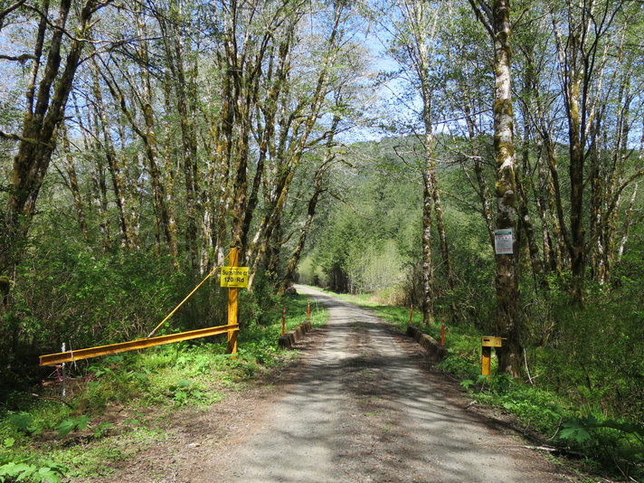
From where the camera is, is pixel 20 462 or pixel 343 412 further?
pixel 343 412

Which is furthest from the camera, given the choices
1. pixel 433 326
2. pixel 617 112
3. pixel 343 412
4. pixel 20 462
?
pixel 617 112

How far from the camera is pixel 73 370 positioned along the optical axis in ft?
20.2

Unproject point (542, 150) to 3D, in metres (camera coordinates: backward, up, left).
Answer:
(-13.92, 3.35, -8.12)

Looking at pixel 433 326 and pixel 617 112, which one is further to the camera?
pixel 617 112

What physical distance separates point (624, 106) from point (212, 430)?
2013 cm

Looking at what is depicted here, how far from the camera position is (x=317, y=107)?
589 inches

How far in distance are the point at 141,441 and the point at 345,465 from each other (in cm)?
222

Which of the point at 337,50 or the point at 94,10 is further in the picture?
the point at 337,50

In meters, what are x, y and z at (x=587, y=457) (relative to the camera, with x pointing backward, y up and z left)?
(-3.86, -2.21, -2.73)

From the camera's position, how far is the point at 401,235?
5141cm

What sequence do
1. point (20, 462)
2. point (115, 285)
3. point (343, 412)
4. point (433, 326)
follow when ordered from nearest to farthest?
point (20, 462), point (343, 412), point (115, 285), point (433, 326)

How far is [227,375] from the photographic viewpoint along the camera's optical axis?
697cm

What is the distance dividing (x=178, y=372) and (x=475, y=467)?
16.0ft

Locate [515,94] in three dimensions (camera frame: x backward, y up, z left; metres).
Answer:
(-11.76, 4.56, -6.00)

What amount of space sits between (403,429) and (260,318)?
32.2 feet

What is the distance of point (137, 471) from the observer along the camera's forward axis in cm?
350

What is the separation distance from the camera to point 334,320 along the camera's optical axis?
18.5 meters

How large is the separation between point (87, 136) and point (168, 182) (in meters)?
8.35

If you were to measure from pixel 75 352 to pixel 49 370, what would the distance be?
4.88ft

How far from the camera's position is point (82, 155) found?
14.0 metres

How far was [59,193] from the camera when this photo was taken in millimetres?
25754

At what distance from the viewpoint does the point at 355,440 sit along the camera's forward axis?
4.19m
